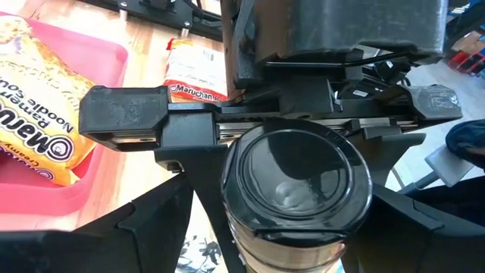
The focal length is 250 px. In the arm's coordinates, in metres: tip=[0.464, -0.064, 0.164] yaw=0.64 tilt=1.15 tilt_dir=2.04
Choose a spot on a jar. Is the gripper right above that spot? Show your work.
Jar: pixel (295, 189)
Where the gripper would land: (266, 181)
Error right in the image: about -0.005 m (measured in the arm's xy plane; from this camera angle, the point appears right of the landing spot)
Error up in the image: about -0.021 m
Image right, in the arm's axes = (cos(yaw), sin(yaw)) = (cos(0.64), sin(0.64)) = (0.802, 0.597)
Image up, in the arm's axes = (-sin(yaw), cos(yaw)) = (-0.597, 0.802)
Move = error right * image right + error up * image up = -0.005 * (0.802, 0.597) + (-0.021) * (-0.597, 0.802) = (0.009, -0.020) m
Goal = tip + move = (0.464, -0.064) + (0.009, -0.020) = (0.473, -0.084) m
Length of the move = sqrt(0.009^2 + (-0.020)^2) = 0.022 m
Lined up (within 0.02 m)? 0.022 >= 0.02, so no
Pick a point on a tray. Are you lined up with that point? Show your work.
Tray: pixel (114, 56)
Where the gripper would land: (266, 181)
Error right in the image: about -0.135 m
Error up in the image: about 0.201 m
Image right, in the arm's axes = (cos(yaw), sin(yaw)) = (cos(0.64), sin(0.64)) = (0.802, 0.597)
Image up, in the arm's axes = (-sin(yaw), cos(yaw)) = (-0.597, 0.802)
Move = error right * image right + error up * image up = -0.135 * (0.802, 0.597) + 0.201 * (-0.597, 0.802) = (-0.228, 0.081) m
Goal = tip + move = (0.464, -0.064) + (-0.228, 0.081) = (0.236, 0.017) m
Length of the move = sqrt((-0.228)^2 + 0.081^2) = 0.242 m
Lined up (within 0.02 m)? 0.242 >= 0.02, so no
